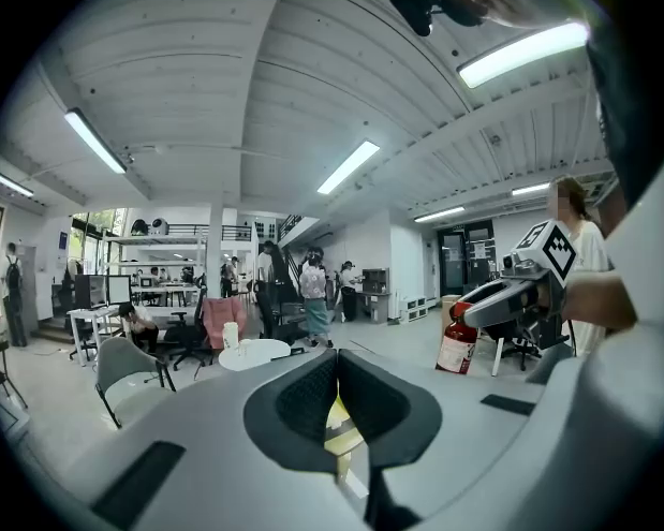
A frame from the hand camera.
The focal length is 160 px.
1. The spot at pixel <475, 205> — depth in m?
About 2.96 metres
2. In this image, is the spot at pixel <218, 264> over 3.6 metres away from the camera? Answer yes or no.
No
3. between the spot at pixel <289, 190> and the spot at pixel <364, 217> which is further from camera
The spot at pixel <364, 217>
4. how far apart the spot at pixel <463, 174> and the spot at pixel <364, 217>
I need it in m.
About 2.64 metres
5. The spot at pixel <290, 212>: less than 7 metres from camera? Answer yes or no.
Yes
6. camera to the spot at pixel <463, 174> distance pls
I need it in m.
About 2.15 metres
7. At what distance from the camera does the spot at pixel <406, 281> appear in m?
About 3.82 metres
